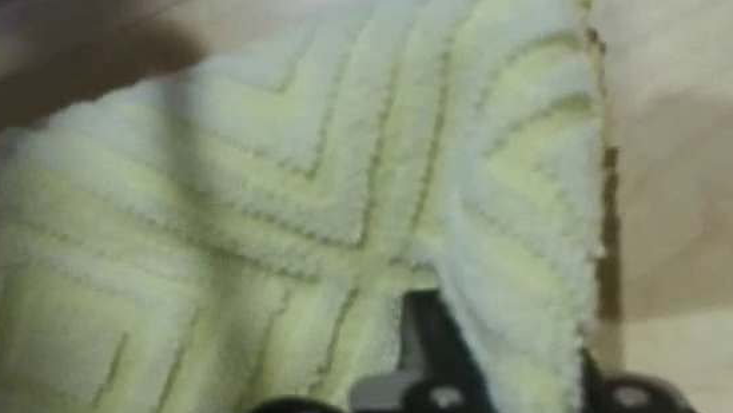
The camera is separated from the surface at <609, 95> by 19.3 cm.
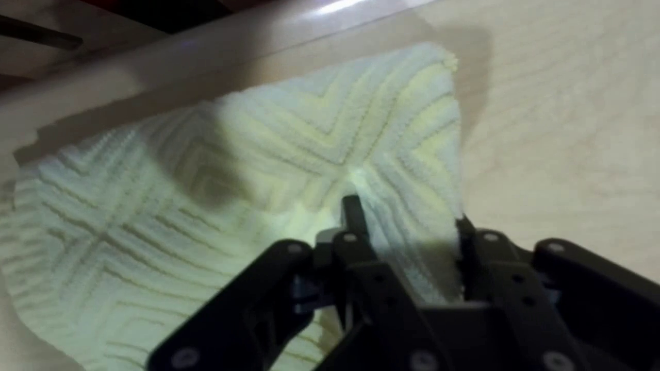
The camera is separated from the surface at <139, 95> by 19.1 cm.
